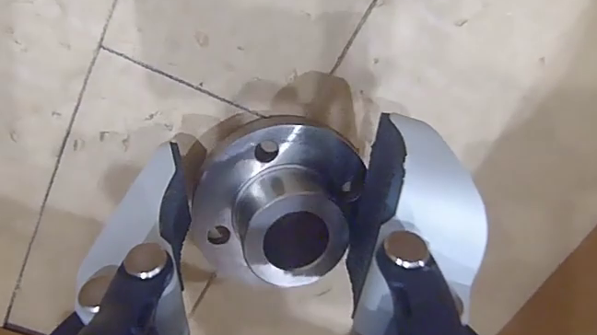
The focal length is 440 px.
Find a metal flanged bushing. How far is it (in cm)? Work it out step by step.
Location: (272, 195)
Edges: (198, 183), (345, 217)
Span in the image = √((345 − 198)² + (217 − 183)²) = 151 px
True span ≈ 3.9 cm
Depth = focal length × true span / span in the image = 440 × 3.9 / 151 = 11.4 cm
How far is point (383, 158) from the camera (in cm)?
10.8
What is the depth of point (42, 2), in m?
0.112
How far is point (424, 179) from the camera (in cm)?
9.8
